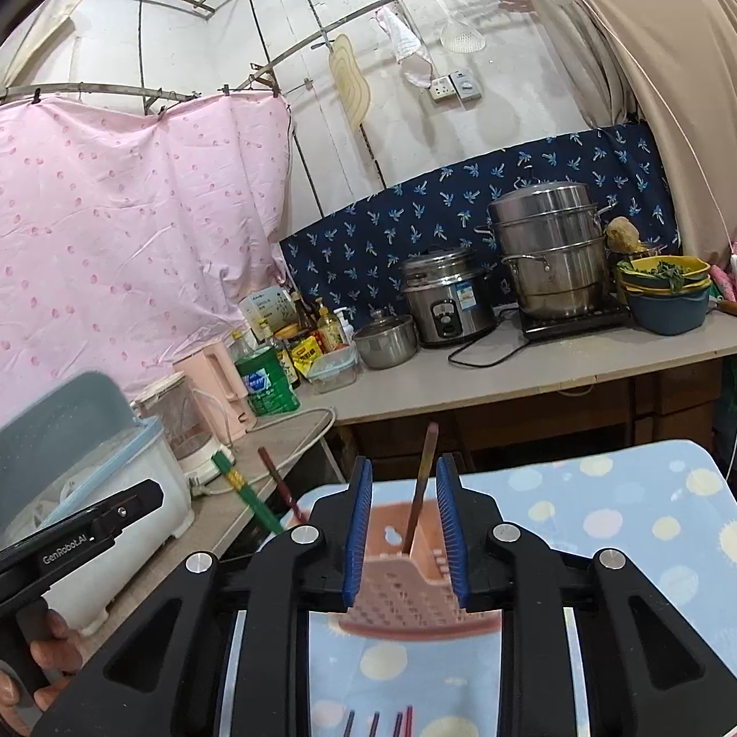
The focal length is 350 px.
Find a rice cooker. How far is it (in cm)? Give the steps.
Location: (446, 290)
Opposite edges: (437, 250), (456, 342)
Apparent span = sqrt((456 - 437)^2 + (342 - 250)^2) = 94 px
True span: about 26.1 cm
Distance from the camera = focal length * true span / apparent span = 350 * 26.1 / 94 = 97.2 cm
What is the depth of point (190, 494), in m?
0.56
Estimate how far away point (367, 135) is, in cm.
110.0
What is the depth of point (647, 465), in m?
0.38
